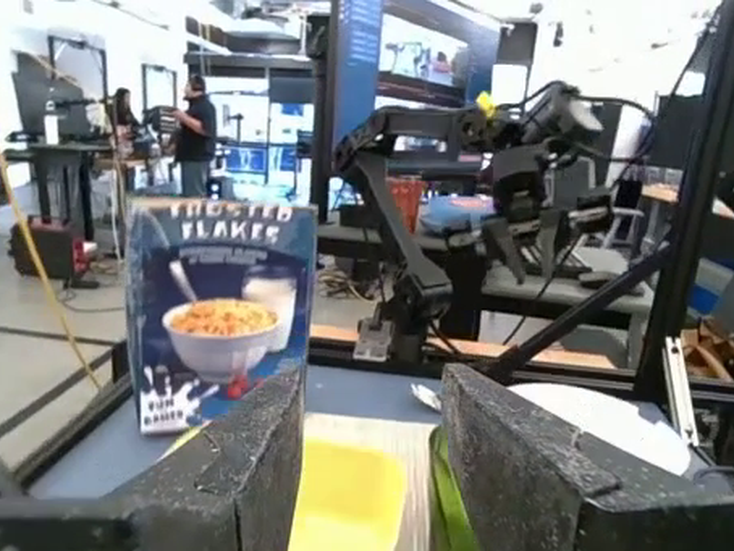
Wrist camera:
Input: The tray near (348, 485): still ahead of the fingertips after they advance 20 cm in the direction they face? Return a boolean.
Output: True
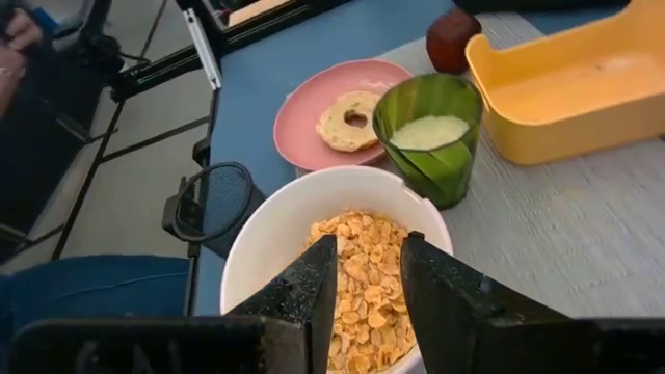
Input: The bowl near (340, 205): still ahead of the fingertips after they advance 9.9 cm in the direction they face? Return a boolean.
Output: True
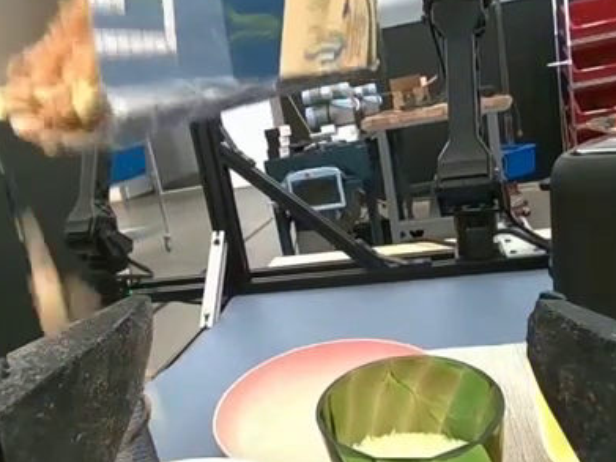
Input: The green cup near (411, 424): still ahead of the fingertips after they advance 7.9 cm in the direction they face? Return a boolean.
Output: True
